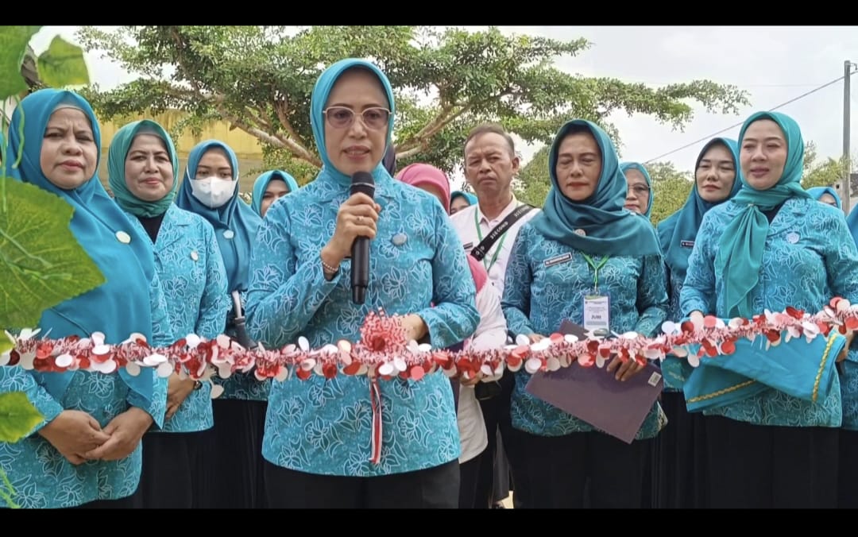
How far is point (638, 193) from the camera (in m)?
4.855
